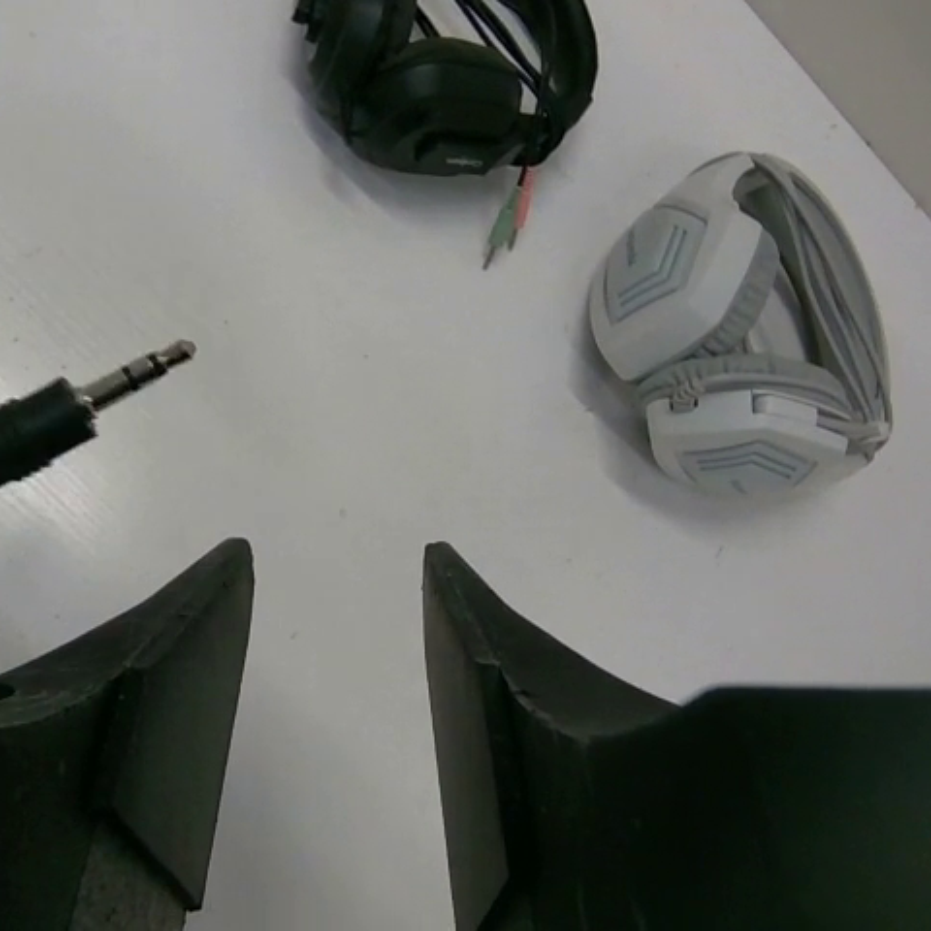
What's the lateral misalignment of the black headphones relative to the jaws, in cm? right 3.4cm
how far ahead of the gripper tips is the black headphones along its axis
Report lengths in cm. approx. 27.6cm
